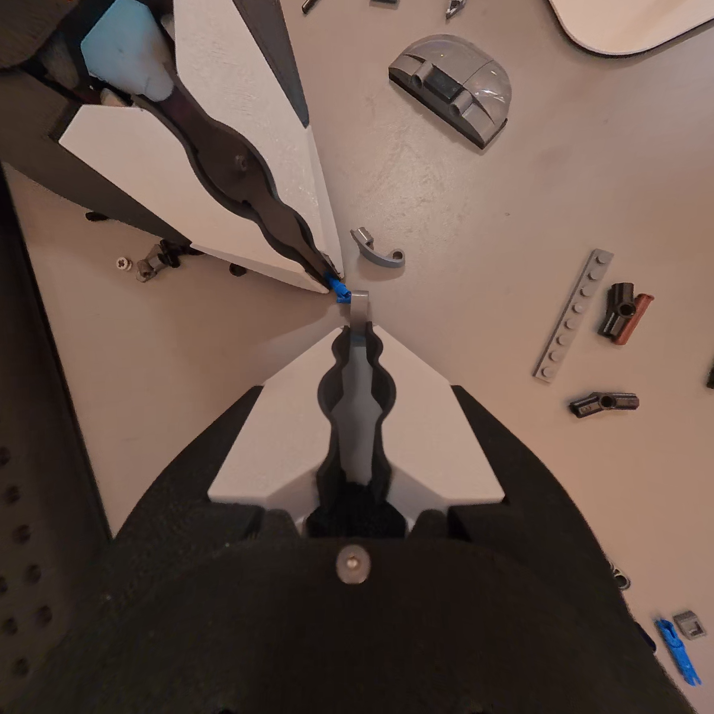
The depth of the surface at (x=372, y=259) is 153 mm.
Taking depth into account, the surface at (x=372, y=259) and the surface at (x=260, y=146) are 68 mm apart.
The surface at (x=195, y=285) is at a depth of 174 mm.
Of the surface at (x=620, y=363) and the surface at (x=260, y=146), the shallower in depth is the surface at (x=260, y=146).
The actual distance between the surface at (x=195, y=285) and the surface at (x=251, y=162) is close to 77 mm.
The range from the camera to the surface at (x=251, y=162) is 170 mm.
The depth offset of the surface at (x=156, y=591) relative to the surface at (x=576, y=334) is -90 mm.
